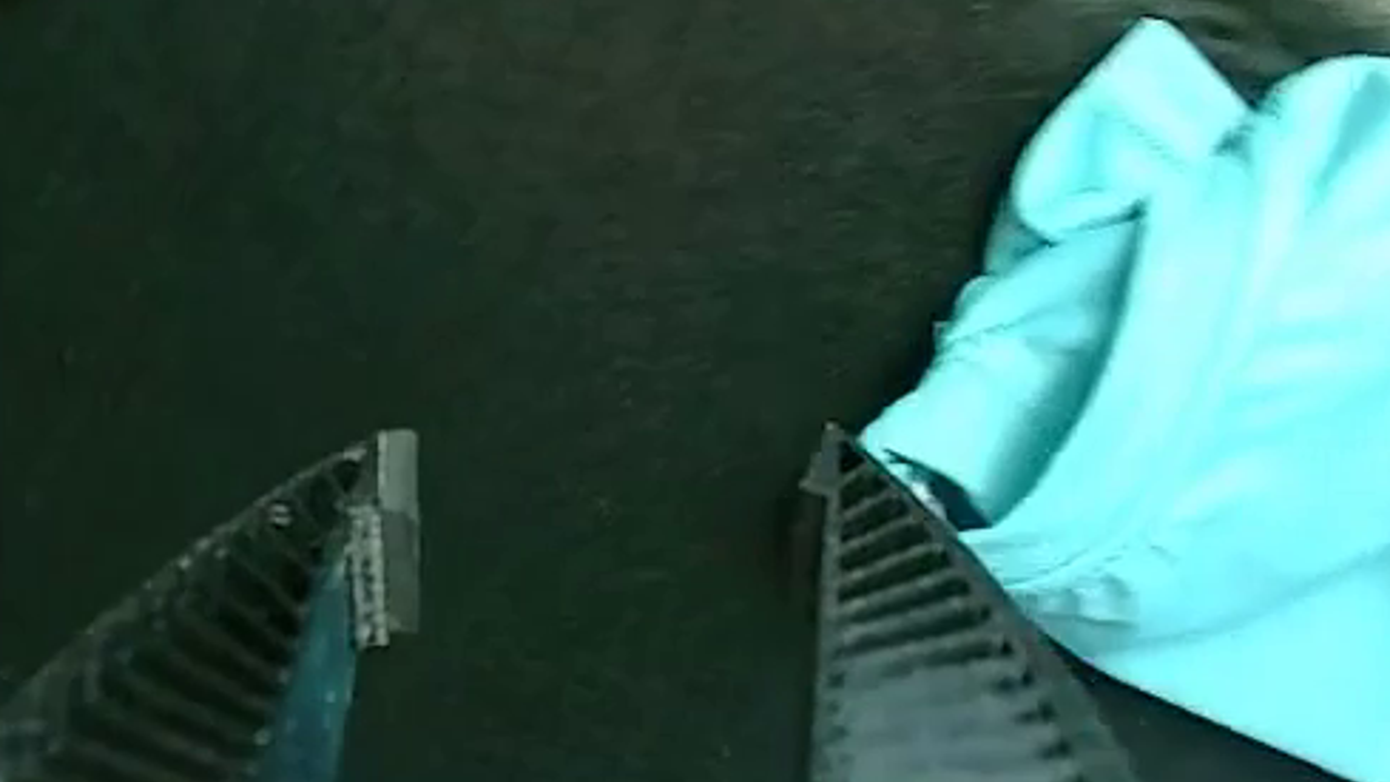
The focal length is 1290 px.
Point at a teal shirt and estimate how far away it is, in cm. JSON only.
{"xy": [1183, 399], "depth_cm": 23.0}
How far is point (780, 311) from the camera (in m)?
0.254
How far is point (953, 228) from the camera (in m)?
0.250
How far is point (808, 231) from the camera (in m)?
0.251
